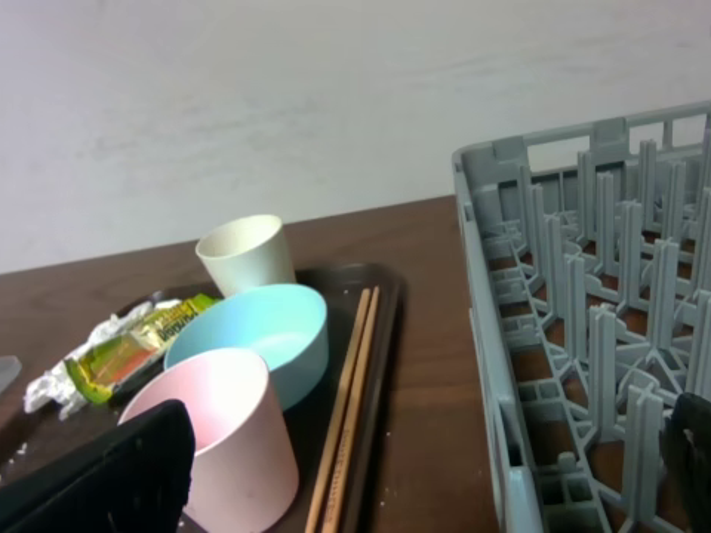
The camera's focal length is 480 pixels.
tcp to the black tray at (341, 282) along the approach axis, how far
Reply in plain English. About 0.353 m along the axis.
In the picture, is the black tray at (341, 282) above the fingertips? Yes.
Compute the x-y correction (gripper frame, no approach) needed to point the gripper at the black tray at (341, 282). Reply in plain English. The sideways and vertical offset from the gripper's axis to the black tray at (341, 282) is 0.081 m left and 0.142 m down.
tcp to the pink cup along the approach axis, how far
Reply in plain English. About 0.091 m along the axis.
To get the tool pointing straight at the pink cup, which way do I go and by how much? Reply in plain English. 0.084 m left and 0.115 m down, then it's aligned.
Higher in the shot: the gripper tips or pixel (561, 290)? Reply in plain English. Pixel (561, 290) is higher in the shot.
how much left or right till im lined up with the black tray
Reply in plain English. Best guess: 0.081 m left.
